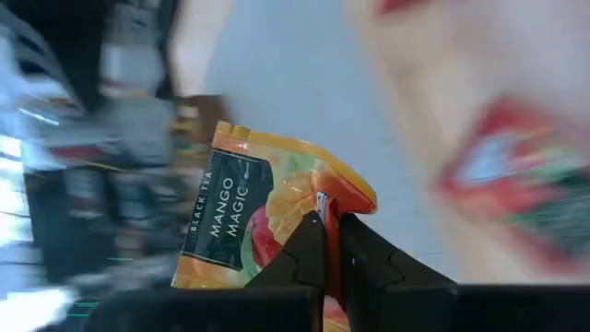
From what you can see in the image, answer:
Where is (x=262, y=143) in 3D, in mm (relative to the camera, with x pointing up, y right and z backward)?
(10, -14, -121)

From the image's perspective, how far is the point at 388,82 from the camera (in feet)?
0.70

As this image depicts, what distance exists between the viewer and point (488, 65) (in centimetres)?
16.2

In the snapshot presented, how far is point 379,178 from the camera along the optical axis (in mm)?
232

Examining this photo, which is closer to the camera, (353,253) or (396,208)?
(353,253)

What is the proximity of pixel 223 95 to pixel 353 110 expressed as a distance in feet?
0.84

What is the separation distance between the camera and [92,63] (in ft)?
0.67

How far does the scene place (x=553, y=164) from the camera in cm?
14.0

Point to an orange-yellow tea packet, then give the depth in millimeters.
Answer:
(267, 212), 114 millimeters

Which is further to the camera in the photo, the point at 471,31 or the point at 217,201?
the point at 471,31

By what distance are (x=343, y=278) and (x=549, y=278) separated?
0.441ft

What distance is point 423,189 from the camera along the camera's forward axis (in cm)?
20.3

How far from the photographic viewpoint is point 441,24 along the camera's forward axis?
0.18m

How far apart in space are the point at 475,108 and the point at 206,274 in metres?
0.17

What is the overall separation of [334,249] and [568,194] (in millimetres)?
124

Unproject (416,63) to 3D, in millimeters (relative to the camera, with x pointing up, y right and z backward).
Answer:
(69, 78, -195)

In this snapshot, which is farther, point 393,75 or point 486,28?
point 393,75

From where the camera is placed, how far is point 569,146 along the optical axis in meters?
0.14
